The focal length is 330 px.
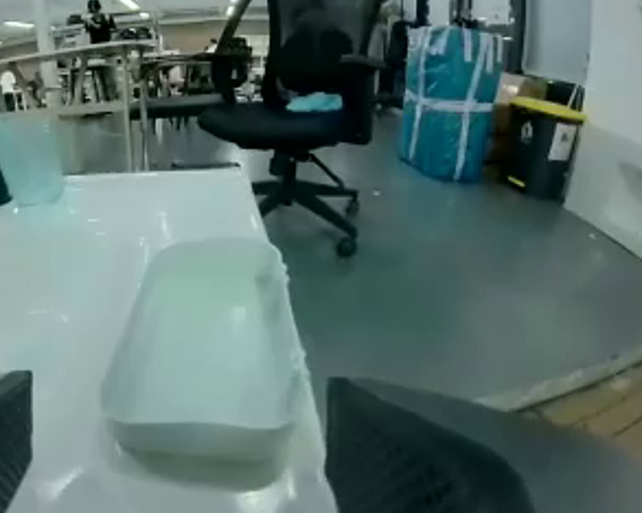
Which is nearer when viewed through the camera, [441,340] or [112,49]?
[441,340]

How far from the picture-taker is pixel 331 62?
3.837ft

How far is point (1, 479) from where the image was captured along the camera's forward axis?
4.6 centimetres

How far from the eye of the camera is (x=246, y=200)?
12.53 inches

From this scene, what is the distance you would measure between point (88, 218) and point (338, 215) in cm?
99.2

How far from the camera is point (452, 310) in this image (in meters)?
1.074

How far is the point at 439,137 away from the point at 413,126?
227 mm

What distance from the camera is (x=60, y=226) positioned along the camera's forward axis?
9.27 inches

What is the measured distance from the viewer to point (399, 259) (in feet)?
4.156

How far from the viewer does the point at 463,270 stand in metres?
1.274

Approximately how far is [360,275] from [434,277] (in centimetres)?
26.9

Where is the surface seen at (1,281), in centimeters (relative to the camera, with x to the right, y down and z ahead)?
(-28.7, 3.5, 21.0)

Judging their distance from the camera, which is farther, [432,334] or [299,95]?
[299,95]

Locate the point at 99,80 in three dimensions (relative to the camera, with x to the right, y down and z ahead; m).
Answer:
(-2.636, -2.275, 3.152)

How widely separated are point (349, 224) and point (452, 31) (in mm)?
1362

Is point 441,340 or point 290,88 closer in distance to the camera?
point 441,340

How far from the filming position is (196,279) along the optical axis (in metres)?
0.194

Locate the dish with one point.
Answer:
[204,349]
